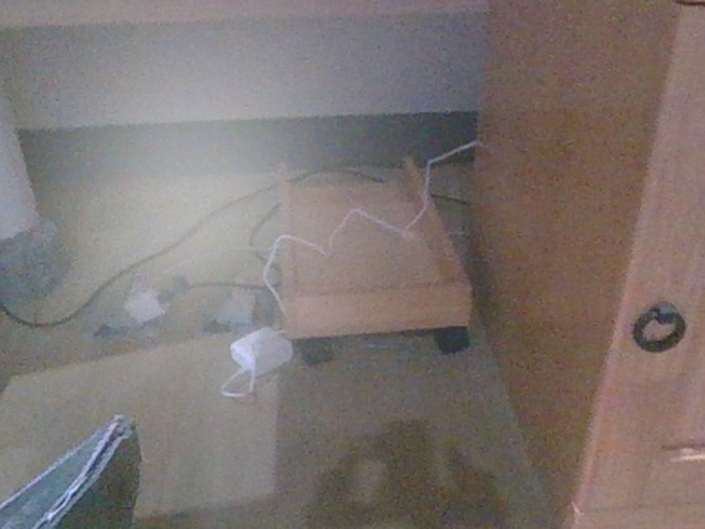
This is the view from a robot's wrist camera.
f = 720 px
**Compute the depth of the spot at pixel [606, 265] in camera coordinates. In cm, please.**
57.1

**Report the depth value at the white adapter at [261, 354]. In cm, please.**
97.9

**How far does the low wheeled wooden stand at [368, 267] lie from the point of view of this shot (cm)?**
107.8

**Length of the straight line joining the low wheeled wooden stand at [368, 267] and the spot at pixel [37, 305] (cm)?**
52.0

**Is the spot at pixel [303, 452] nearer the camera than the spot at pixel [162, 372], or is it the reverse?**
spot at pixel [303, 452]

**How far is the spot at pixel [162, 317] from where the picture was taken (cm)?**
109.6

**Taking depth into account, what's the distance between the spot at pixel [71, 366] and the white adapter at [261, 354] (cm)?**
26.7

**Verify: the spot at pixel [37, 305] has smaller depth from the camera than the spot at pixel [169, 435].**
no

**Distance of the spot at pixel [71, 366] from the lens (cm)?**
99.9

